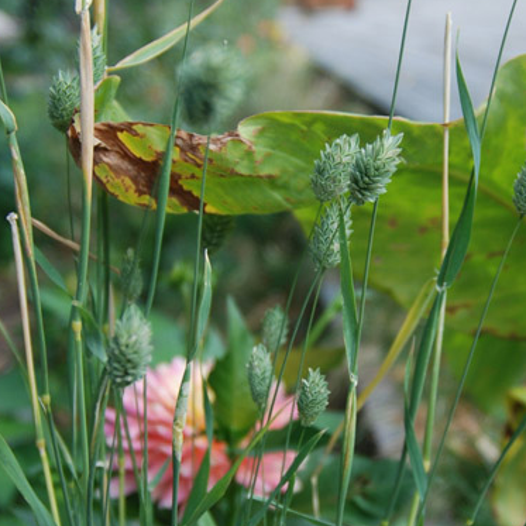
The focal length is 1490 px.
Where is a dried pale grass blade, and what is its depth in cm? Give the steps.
Position in the image: (86, 103)
Opposite edges: (86, 9), (89, 200)
Size in pixels = √((89 − 86)² + (200 − 9)²) = 191 px
True size ≈ 7.6 cm
Depth = focal length × true size / size in pixels = 1490 × 7.6 / 191 = 59.3 cm
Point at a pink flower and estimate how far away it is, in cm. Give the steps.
Position in the image: (192, 437)
Opposite edges: (105, 418), (292, 461)
Size in pixels = √((292 − 105)² + (461 − 418)²) = 192 px
True size ≈ 10.4 cm
Depth = focal length × true size / size in pixels = 1490 × 10.4 / 192 = 80.7 cm
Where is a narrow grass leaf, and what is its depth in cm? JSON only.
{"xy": [182, 28], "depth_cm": 63.2}
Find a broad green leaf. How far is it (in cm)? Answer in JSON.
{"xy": [416, 192], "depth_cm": 91.5}
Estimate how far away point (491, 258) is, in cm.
100.3
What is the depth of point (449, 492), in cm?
132.7
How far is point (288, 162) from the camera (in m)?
0.739
